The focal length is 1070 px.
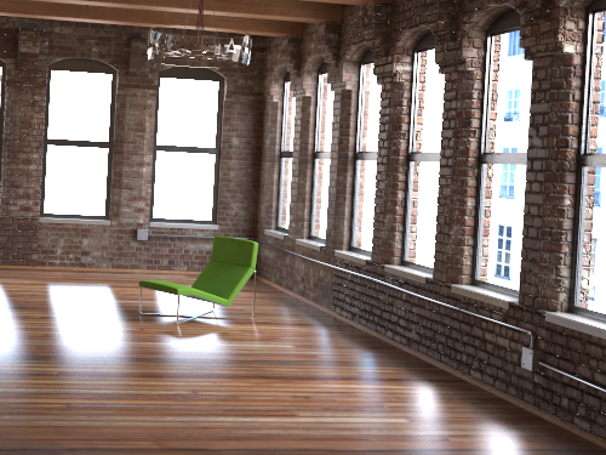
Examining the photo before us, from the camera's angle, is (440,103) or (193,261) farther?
(193,261)

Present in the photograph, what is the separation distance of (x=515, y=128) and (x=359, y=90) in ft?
11.3

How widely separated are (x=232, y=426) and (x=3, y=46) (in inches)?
346

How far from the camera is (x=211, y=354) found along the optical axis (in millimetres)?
8697

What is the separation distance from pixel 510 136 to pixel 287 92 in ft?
20.7

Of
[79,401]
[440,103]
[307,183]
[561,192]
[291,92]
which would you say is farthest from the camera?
[291,92]

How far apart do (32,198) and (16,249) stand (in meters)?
0.71

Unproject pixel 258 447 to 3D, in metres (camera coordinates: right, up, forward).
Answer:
(-0.25, -1.21, 6.00)

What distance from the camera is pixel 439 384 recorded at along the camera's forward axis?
8186 mm

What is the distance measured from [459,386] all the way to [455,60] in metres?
2.59

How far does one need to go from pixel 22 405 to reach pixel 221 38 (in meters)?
3.04

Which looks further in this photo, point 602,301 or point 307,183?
point 307,183

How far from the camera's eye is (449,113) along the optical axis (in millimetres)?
8889

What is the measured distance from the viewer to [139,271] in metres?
14.4

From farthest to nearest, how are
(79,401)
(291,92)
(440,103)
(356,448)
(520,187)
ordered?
(291,92), (440,103), (520,187), (79,401), (356,448)

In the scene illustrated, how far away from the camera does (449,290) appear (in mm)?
8785

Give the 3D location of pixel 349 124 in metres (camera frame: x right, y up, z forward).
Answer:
(0.49, 1.10, 11.48)

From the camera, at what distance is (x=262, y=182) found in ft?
48.0

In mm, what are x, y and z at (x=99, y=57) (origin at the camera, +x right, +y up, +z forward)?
(-2698, 2260, 14043)

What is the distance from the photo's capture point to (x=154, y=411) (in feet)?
21.7

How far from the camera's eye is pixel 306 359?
8788mm

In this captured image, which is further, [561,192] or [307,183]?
[307,183]

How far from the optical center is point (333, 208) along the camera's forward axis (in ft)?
38.2
